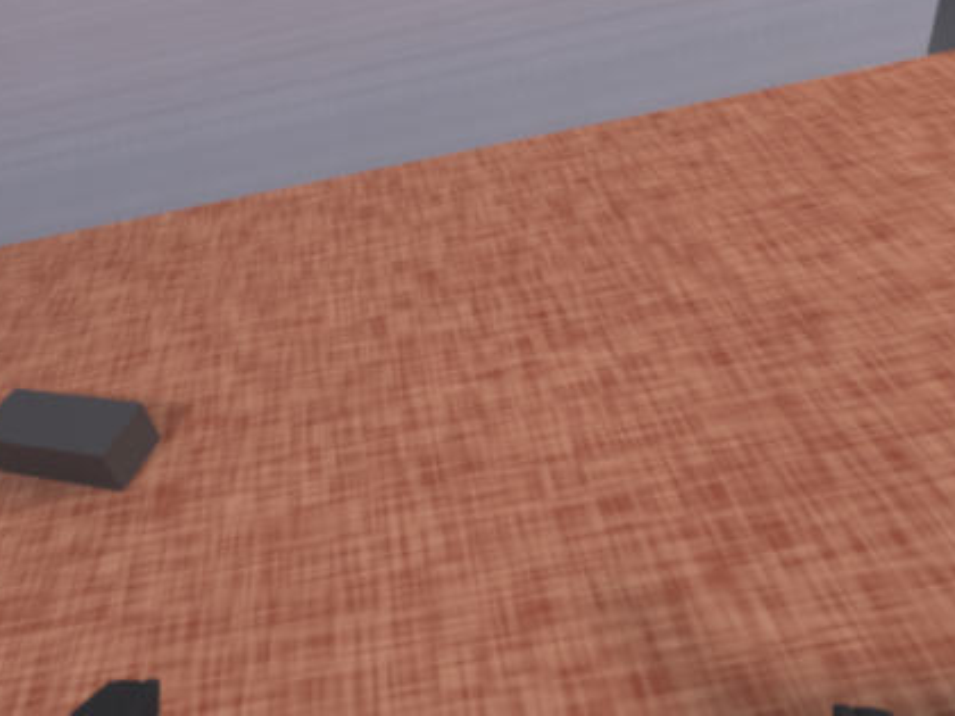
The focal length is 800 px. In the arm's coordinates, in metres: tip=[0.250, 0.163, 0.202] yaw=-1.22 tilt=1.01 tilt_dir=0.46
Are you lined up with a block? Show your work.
Block: pixel (67, 437)
Where the gripper would land if it went straight down: below the image
Error right in the image ≈ -0.183 m
Error up in the image ≈ 0.166 m
Image right, in the arm's axes = (cos(yaw), sin(yaw)) = (cos(-1.22), sin(-1.22)) = (0.344, -0.939)
Image up, in the arm's axes = (-sin(yaw), cos(yaw)) = (0.939, 0.344)
Move = error right × image right + error up × image up = -0.183 × (0.344, -0.939) + 0.166 × (0.939, 0.344) = (0.093, 0.229) m
Target = tip + move = (0.250, 0.163) + (0.093, 0.229) = (0.343, 0.392) m
Length of the move = √(0.093² + 0.229²) = 0.247 m
Lined up (within 0.02 m)? 0.247 ≥ 0.02, so no
